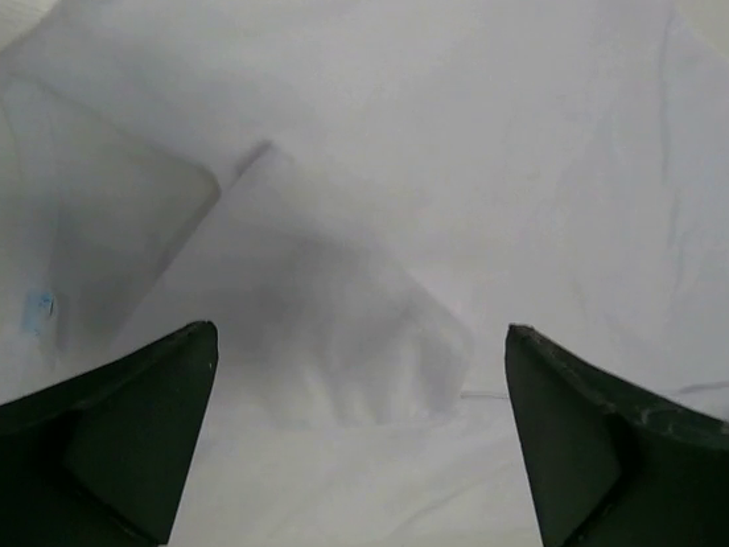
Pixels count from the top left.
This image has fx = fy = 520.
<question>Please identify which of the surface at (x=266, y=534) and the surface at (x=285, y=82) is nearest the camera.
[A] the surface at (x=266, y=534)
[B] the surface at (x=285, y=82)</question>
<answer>[B]</answer>
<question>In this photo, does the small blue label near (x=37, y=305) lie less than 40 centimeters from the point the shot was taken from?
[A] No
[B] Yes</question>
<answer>[B]</answer>
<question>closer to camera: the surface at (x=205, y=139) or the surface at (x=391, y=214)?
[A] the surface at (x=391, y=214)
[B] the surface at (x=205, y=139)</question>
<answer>[B]</answer>
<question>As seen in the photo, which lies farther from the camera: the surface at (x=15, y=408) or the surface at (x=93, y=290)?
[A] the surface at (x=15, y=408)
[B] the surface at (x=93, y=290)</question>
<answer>[B]</answer>
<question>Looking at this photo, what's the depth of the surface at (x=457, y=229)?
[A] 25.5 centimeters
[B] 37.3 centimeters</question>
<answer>[A]</answer>
